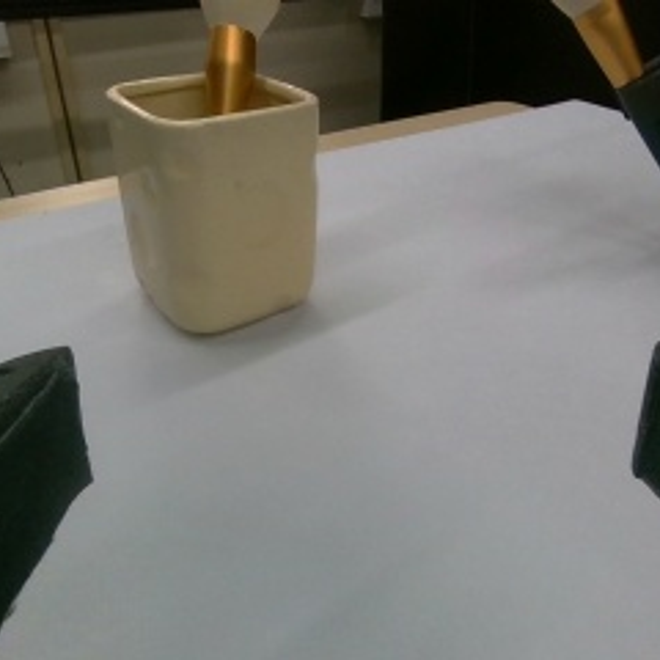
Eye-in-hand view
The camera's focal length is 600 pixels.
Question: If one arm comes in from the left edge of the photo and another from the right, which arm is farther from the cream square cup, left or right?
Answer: right

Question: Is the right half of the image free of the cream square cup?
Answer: yes

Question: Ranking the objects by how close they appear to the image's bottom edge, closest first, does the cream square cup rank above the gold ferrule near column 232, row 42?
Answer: yes

